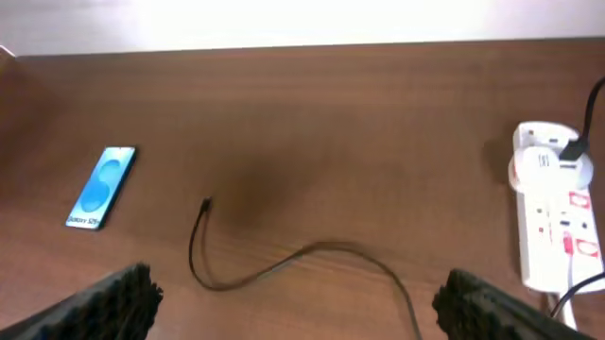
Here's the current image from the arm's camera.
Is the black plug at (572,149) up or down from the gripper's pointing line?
Down
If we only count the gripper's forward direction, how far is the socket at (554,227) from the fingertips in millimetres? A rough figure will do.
205 millimetres
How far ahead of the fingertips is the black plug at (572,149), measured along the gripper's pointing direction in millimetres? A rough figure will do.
230 millimetres
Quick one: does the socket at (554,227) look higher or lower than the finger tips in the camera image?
Higher
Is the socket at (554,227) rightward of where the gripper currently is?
Yes
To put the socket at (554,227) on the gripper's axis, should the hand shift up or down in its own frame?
Down
